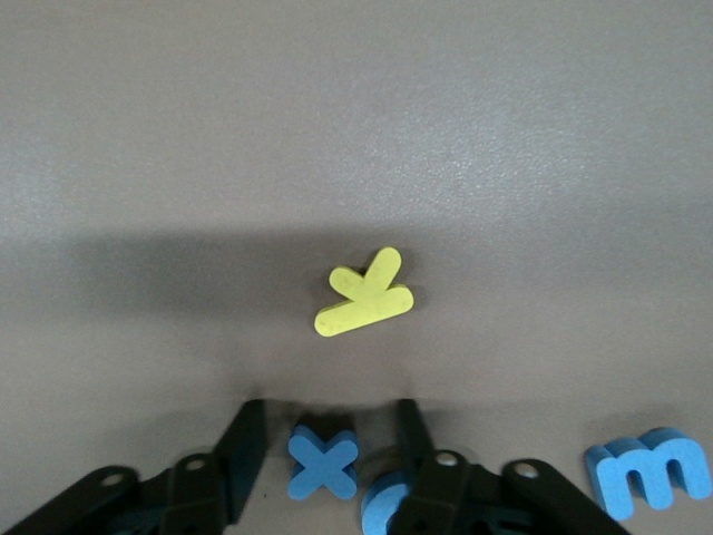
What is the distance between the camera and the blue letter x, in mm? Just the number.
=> 147
